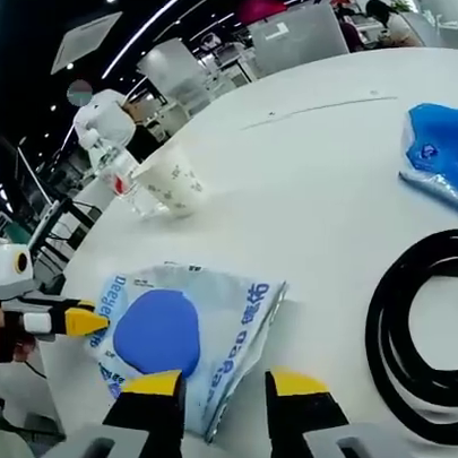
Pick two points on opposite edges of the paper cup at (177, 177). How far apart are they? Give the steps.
True size ≈ 5.6 cm
Edges: (157, 198), (190, 165)
Size in pixels = √((190 - 157)² + (198 - 165)²) = 47 px
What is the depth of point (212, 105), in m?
0.85
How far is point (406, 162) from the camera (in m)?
0.14
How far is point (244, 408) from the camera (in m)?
0.12
